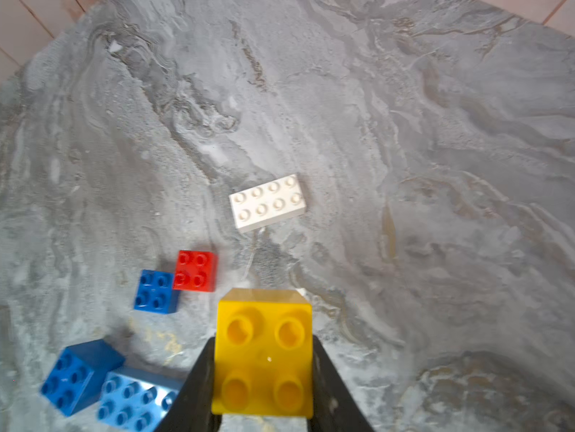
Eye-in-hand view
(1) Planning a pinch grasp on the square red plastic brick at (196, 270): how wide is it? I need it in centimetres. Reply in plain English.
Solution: From the image, the width of the square red plastic brick at (196, 270) is estimated at 3.6 centimetres.
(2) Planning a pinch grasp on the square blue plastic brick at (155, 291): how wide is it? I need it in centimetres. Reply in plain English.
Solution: From the image, the width of the square blue plastic brick at (155, 291) is estimated at 3.6 centimetres.
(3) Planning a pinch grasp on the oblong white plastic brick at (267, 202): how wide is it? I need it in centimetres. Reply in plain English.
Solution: From the image, the width of the oblong white plastic brick at (267, 202) is estimated at 3.5 centimetres.
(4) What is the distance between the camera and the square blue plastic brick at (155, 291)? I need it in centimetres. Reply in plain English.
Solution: The camera is separated from the square blue plastic brick at (155, 291) by 21.2 centimetres.
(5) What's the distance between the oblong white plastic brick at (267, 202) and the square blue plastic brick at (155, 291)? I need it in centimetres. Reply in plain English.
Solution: The oblong white plastic brick at (267, 202) and the square blue plastic brick at (155, 291) are 12.2 centimetres apart.
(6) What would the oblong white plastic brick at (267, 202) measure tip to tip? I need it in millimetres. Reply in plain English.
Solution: Tip to tip, the oblong white plastic brick at (267, 202) measures about 66 millimetres.
